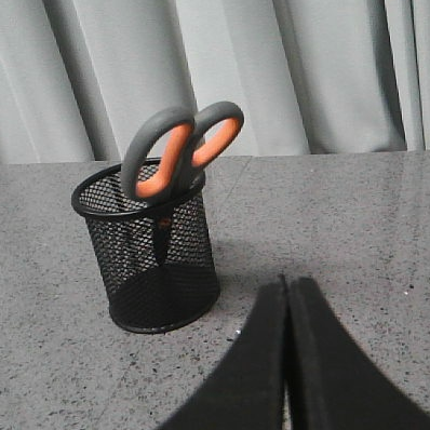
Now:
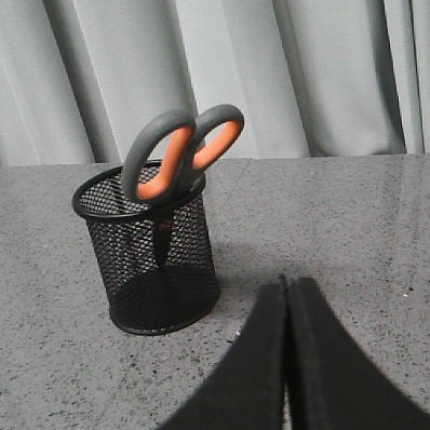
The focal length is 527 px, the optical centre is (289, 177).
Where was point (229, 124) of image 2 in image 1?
[229, 121]
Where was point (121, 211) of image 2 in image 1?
[121, 209]
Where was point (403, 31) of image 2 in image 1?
[403, 28]
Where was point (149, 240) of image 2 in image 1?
[149, 238]
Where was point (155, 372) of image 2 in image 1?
[155, 370]
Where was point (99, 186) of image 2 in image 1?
[99, 184]
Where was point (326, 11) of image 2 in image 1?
[326, 8]
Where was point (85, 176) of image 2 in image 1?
[85, 174]
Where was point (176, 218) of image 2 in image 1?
[176, 216]
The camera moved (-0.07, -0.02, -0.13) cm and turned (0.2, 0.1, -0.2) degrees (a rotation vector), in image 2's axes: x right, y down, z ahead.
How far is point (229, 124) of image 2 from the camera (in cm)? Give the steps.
In image 1: (229, 121)
Lens distortion: small
Without the rotation = (229, 121) rotated by (-0.2, -0.1, 0.2) degrees = (228, 123)
Parallax in x = 228 - 229 = -1 px, too small to triangulate
Depth ≈ 32.0 cm
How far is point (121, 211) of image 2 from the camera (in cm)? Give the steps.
In image 1: (121, 209)
Lens distortion: small
Without the rotation = (121, 209) rotated by (-0.2, -0.1, 0.2) degrees = (120, 210)
Parallax in x = 120 - 121 = -1 px, too small to triangulate
Depth ≈ 39.3 cm
